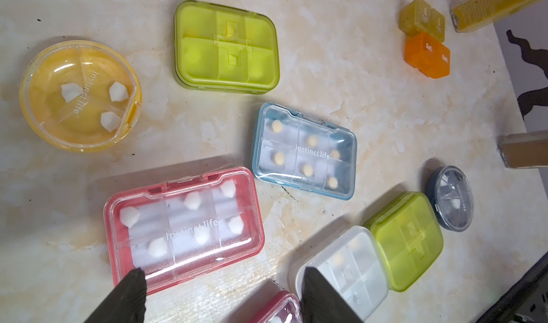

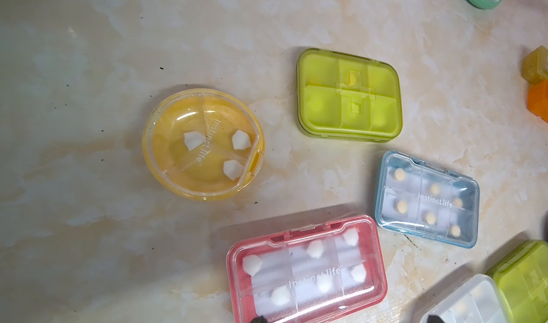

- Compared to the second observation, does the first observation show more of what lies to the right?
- yes
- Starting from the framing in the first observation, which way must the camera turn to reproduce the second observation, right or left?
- left
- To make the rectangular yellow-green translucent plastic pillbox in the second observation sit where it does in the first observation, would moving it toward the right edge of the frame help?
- no
